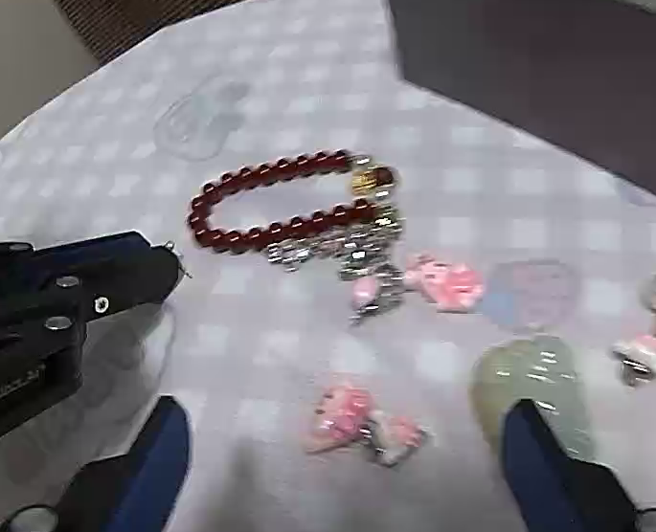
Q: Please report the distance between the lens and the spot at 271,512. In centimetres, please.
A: 14.7 cm
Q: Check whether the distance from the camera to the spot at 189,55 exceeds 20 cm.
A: Yes
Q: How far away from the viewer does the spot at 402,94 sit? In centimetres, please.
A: 24.5 cm
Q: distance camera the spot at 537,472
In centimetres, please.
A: 9.2 cm
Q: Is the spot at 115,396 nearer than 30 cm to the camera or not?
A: Yes
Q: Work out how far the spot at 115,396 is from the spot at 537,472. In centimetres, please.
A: 13.9 cm
